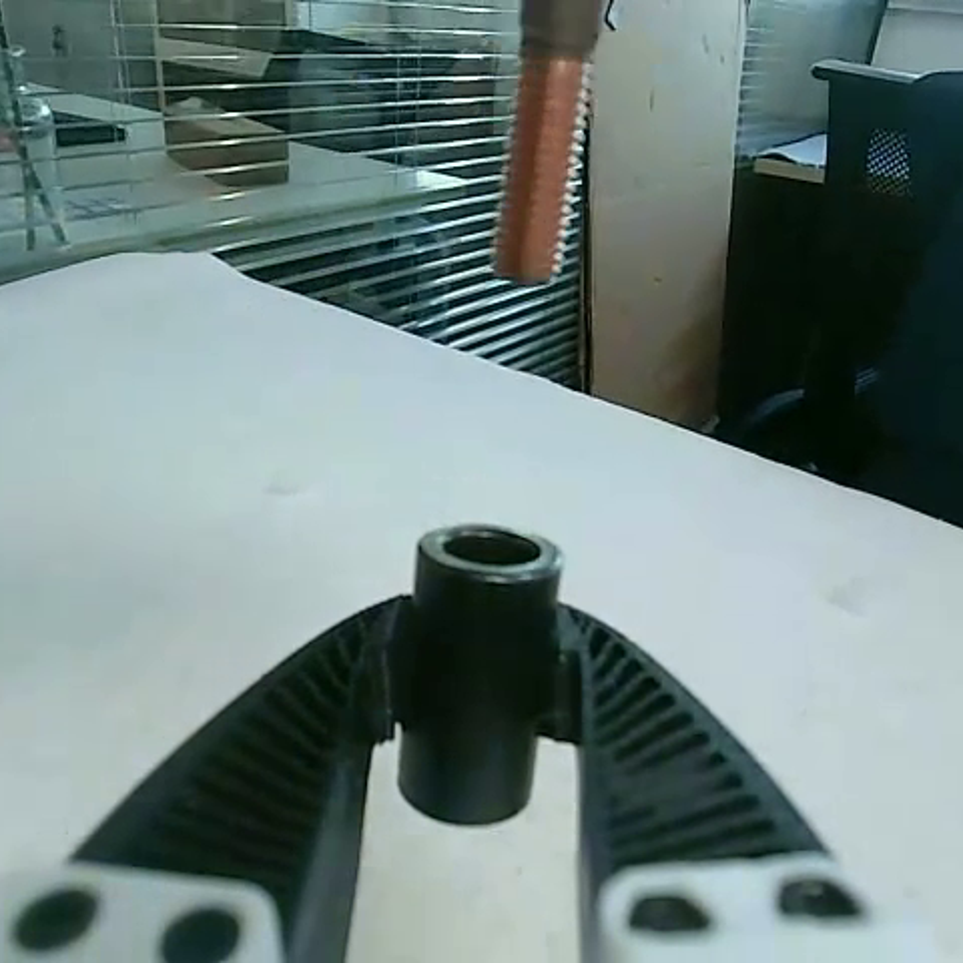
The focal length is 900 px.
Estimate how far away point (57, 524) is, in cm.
40.2
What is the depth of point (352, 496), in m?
0.436
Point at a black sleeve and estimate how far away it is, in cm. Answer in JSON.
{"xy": [482, 673], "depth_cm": 11.9}
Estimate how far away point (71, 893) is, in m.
0.075
